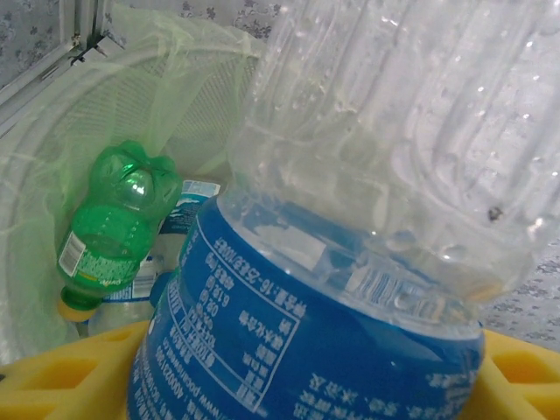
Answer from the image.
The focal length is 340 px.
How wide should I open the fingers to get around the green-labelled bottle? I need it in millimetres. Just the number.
58

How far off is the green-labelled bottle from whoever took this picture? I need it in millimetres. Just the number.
239

